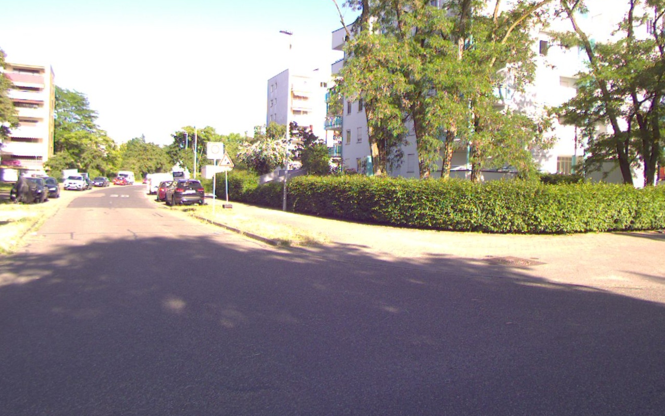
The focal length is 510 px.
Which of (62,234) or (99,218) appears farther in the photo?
(99,218)

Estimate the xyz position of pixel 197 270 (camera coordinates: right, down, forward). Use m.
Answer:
(-2.28, 1.01, 8.54)

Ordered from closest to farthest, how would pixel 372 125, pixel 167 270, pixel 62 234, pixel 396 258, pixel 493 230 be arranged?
pixel 167 270, pixel 396 258, pixel 62 234, pixel 493 230, pixel 372 125

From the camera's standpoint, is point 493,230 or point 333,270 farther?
point 493,230

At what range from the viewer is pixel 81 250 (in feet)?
34.9

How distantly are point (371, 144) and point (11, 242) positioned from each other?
15.2 meters

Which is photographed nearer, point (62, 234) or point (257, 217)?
point (62, 234)

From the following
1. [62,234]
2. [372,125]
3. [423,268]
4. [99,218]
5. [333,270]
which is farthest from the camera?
[372,125]

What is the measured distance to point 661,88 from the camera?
2506 centimetres

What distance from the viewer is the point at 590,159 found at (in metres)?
27.7

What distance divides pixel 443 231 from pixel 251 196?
1845 cm

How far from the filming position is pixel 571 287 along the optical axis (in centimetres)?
830

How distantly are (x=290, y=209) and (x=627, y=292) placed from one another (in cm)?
1695

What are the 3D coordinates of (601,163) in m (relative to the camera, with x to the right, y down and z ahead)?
(16.77, -2.67, 32.32)

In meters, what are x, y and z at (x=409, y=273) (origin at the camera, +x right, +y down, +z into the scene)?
(1.33, 1.10, 8.97)

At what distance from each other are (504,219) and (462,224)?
4.37 feet

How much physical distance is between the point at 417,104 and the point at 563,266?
13.3m

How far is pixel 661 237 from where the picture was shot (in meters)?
15.2

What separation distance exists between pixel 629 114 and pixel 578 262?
20.6 metres

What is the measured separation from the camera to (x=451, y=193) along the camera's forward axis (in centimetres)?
1587

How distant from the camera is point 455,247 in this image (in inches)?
491

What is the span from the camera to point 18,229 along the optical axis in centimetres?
1353

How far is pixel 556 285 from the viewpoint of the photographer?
8292mm
